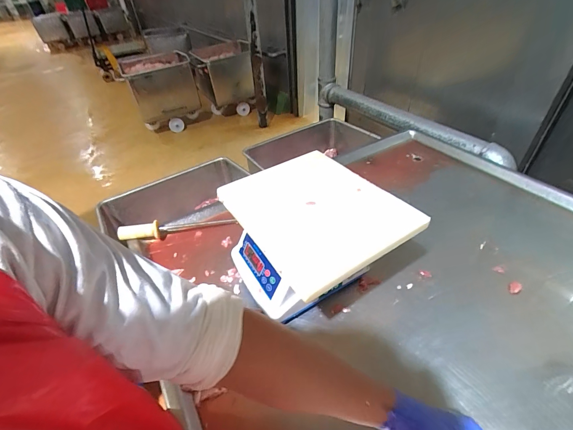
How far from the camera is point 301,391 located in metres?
0.327

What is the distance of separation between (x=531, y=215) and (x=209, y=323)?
92.0 cm

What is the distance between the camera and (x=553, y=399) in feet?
1.606

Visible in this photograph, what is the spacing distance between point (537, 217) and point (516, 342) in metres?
0.416

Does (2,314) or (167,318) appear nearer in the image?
(2,314)

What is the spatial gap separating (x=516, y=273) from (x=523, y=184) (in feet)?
1.220

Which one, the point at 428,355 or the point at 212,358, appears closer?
the point at 212,358

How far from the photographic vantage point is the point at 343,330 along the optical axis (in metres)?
0.607

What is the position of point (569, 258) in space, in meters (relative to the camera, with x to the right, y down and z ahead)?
(0.673, 0.105, 0.701)

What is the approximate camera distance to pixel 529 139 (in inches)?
56.13

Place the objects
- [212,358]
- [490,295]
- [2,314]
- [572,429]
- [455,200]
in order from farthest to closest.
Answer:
1. [455,200]
2. [490,295]
3. [572,429]
4. [212,358]
5. [2,314]

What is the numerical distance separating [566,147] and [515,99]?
40.5cm

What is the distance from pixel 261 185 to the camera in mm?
688

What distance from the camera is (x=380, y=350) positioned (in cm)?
57.1

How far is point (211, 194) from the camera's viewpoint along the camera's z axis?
1.646 meters

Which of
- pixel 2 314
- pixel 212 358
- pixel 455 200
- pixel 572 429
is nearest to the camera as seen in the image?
pixel 2 314

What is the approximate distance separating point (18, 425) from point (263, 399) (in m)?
0.218

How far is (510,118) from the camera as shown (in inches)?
58.34

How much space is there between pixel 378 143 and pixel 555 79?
3.062ft

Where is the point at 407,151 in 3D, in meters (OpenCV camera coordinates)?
(0.465, -0.242, 1.125)

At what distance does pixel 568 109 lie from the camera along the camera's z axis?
143.9 cm

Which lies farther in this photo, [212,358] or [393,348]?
[393,348]

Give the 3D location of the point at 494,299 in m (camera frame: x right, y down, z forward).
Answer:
(0.451, 0.184, 0.638)
